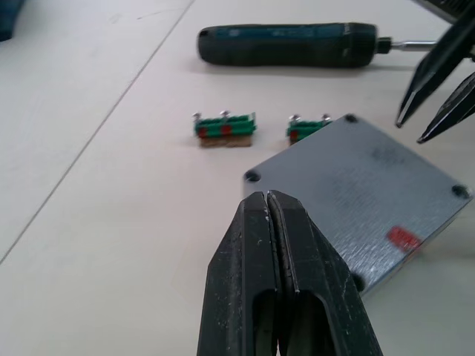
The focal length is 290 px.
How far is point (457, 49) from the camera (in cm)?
14.7
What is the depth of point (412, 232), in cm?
12.3
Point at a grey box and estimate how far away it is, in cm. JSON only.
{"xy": [361, 185], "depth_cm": 13.8}
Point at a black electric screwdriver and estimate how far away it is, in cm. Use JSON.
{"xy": [349, 44], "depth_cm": 25.9}
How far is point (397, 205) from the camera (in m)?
0.13
